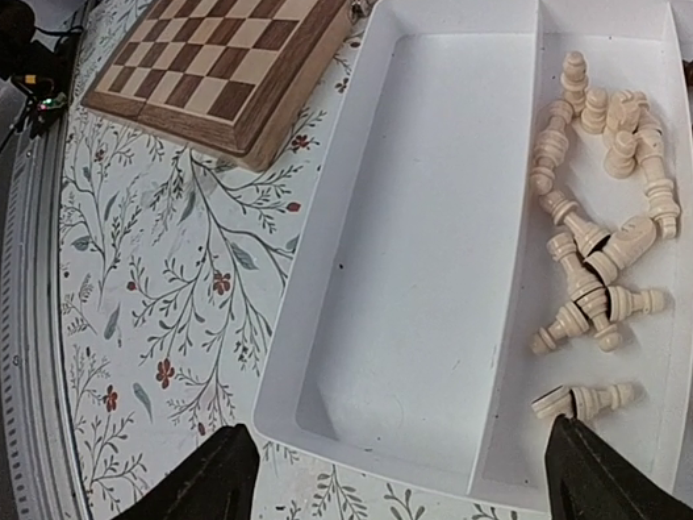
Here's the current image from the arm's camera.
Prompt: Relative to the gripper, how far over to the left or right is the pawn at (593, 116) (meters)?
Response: right by 0.11 meters

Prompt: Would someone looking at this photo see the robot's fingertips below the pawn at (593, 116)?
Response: yes

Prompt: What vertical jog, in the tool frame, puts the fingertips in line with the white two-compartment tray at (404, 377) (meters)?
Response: down by 0.07 meters

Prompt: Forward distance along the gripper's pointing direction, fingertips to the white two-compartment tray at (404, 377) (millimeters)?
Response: approx. 96 millimeters

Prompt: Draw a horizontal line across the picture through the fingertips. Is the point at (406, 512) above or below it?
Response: below

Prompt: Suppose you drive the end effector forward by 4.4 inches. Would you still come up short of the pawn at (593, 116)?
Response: yes

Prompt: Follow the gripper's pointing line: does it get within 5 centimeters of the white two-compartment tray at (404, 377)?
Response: no

